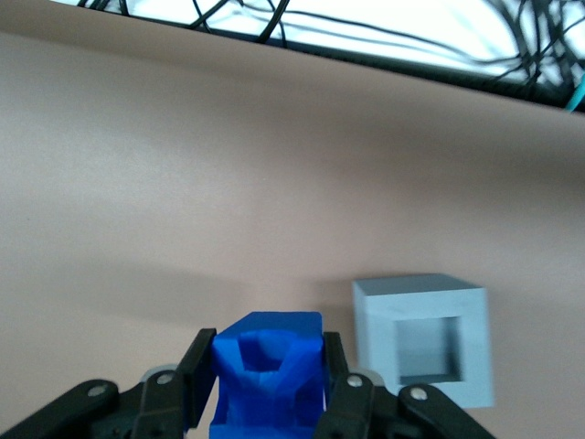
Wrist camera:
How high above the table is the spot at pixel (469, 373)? 7.6 centimeters
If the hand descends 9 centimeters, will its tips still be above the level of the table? yes
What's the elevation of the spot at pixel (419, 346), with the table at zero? 6.6 centimeters
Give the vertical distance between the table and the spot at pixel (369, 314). 7.8 centimeters
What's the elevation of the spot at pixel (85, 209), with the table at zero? 0.0 centimeters
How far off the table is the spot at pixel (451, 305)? 7.7 centimeters
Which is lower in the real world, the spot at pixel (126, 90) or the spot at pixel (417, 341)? the spot at pixel (126, 90)
